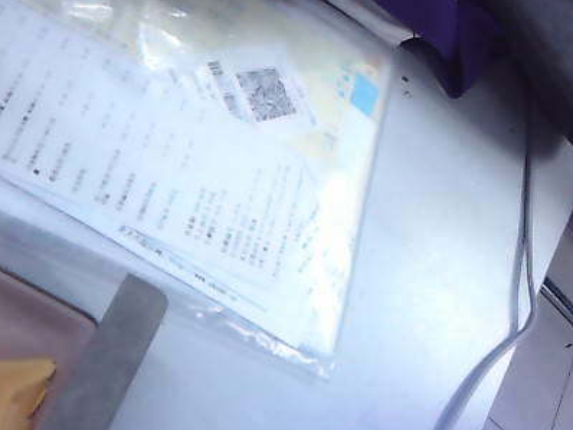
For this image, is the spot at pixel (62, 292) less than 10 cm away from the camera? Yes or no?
No
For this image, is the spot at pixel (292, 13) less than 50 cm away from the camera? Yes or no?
Yes
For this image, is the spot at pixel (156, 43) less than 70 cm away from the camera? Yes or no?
Yes
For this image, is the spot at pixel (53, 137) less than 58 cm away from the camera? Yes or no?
Yes
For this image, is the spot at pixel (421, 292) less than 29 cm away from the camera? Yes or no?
No
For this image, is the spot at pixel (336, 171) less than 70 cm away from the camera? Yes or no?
Yes
